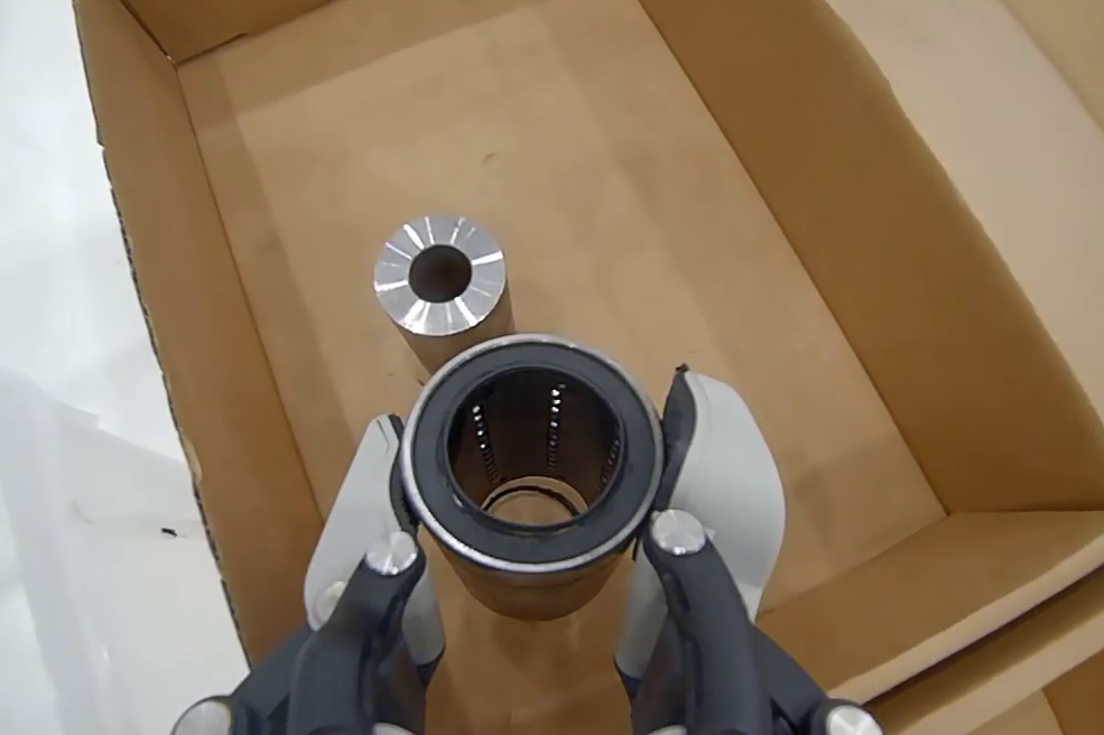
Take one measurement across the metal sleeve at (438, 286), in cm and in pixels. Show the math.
True span: about 3.6 cm
Edge pixels: (387, 314), (504, 253)
Span in the image = sqrt((504 - 387)^2 + (314 - 253)^2) = 132 px
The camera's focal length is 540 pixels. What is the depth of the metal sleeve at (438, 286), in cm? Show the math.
Depth = focal length * true span / span in the image = 540 * 3.6 / 132 = 14.7 cm
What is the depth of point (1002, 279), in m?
0.132
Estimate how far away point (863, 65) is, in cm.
14.5
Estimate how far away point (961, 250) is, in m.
0.139
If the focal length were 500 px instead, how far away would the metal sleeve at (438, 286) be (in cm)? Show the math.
Depth = focal length * true span / span in the image = 500 * 3.6 / 132 = 13.6 cm
